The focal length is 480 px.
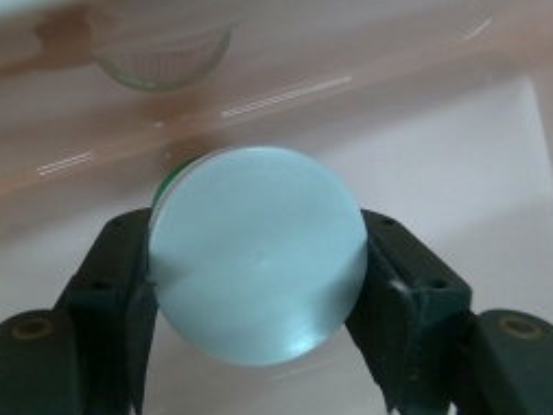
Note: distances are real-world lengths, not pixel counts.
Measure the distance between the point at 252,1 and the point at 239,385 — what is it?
12.9 centimetres

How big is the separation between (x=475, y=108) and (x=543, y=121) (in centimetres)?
2.6

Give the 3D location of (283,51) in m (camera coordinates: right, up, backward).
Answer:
(0.002, 0.050, -0.156)

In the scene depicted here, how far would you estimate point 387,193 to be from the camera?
17.3 centimetres

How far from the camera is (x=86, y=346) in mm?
70

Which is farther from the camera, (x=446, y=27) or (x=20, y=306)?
(x=446, y=27)

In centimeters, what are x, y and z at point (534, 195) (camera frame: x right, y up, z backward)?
(9.2, 0.4, -18.7)

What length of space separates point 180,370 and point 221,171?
0.101 m

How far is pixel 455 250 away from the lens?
7.17 inches

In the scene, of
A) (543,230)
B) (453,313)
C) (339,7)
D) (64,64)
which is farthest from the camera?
(543,230)

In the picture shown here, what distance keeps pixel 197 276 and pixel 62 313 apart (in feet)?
0.081

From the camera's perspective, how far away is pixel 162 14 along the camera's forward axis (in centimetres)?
14.4

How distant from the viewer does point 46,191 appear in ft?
0.466

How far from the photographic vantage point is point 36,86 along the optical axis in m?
0.137

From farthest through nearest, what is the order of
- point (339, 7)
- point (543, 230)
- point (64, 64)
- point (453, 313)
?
point (543, 230) > point (339, 7) > point (64, 64) > point (453, 313)

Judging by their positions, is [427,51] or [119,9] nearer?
[119,9]

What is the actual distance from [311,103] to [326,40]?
0.021 meters

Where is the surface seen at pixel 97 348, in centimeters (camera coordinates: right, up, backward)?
(-2.8, -2.2, -7.0)

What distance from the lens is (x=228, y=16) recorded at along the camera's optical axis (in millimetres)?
149

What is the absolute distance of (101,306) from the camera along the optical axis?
0.069m

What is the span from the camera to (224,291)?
85 millimetres

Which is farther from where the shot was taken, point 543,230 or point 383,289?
point 543,230
